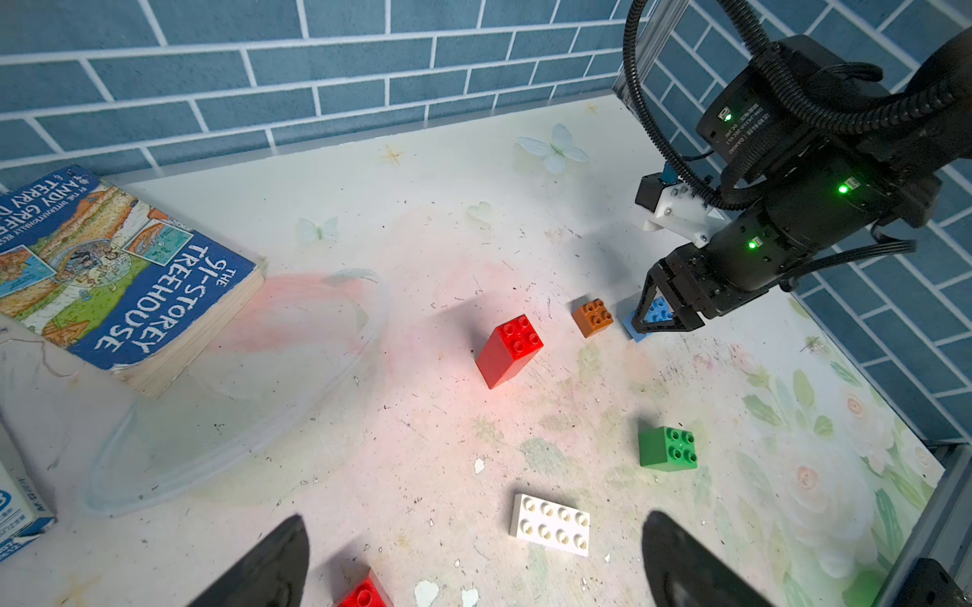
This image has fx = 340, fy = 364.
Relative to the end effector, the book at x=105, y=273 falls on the left.
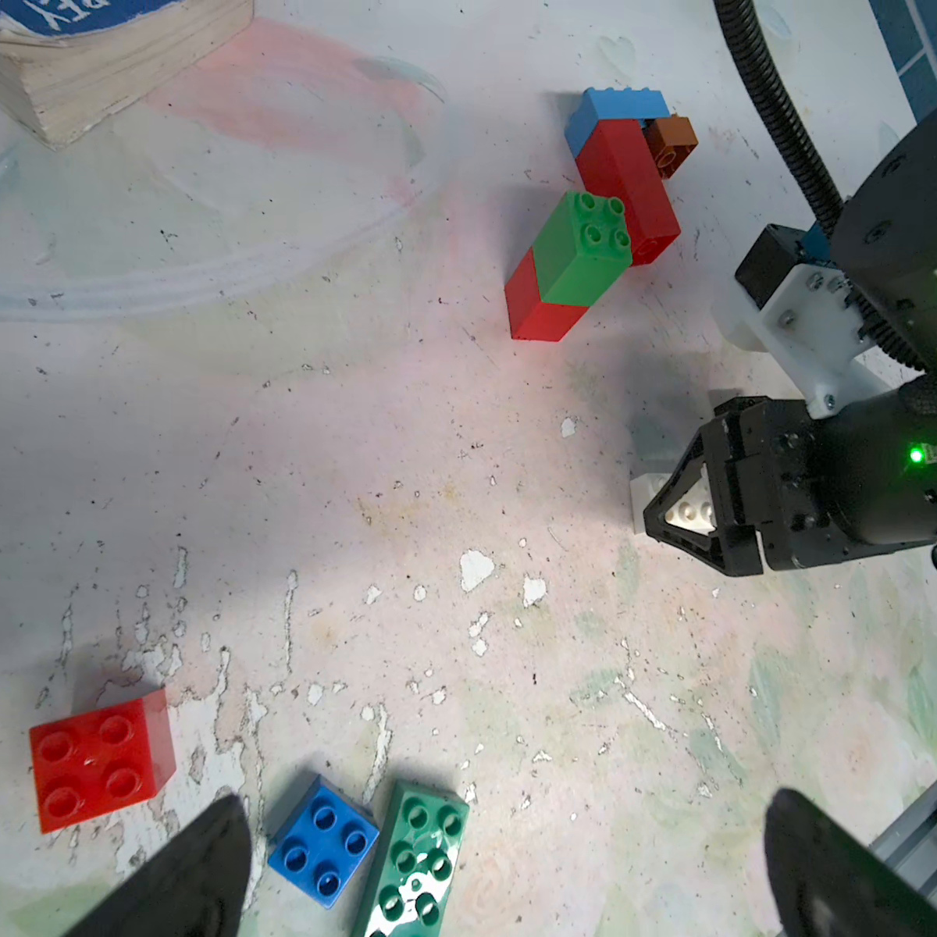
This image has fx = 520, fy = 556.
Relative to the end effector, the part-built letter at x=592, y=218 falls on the right.
